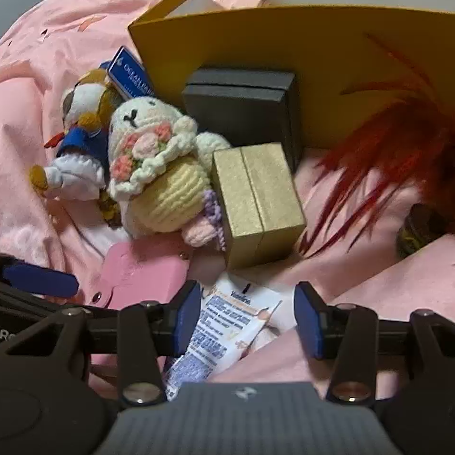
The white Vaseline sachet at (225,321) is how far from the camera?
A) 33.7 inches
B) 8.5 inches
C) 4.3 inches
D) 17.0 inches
B)

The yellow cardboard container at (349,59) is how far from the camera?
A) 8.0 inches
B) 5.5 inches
A)

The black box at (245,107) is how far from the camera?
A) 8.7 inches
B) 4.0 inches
A)

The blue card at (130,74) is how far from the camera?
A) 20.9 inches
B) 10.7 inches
B)

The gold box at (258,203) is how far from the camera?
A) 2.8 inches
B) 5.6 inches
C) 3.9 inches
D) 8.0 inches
D)

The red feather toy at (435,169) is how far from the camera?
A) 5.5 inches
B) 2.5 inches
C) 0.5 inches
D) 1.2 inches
A)

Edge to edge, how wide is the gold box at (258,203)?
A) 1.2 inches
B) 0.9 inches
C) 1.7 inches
C)

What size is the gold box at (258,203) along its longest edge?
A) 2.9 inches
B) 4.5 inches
A)

